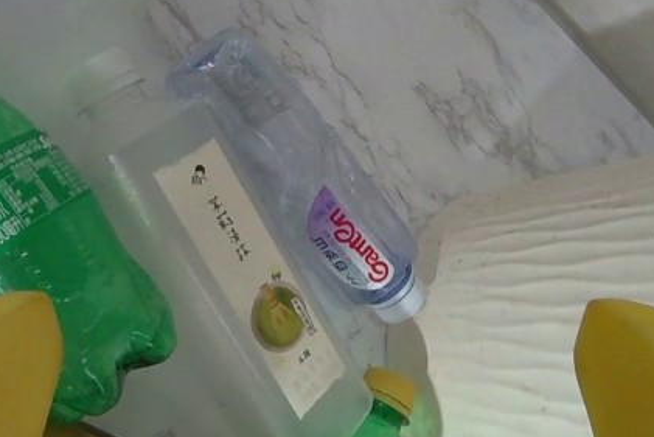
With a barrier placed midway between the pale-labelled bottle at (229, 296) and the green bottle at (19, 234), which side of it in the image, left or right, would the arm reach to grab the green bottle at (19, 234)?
Left.
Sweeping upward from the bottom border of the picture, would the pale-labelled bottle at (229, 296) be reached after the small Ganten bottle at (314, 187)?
No.
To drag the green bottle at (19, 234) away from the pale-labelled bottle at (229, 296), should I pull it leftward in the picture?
Yes.
